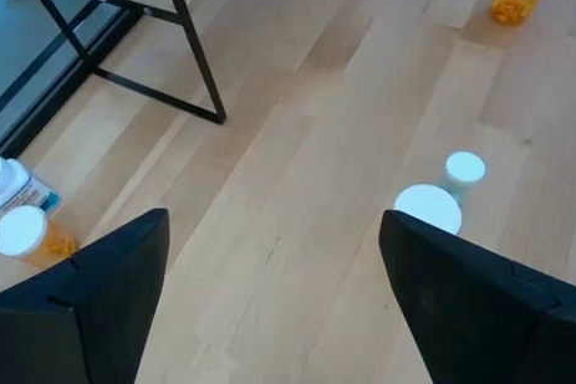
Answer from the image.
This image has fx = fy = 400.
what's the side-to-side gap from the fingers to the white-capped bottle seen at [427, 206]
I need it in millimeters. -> 124 millimeters right
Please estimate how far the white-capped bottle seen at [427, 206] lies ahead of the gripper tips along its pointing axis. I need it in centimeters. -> 16.2 centimeters
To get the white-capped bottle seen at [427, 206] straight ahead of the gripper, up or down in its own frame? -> down
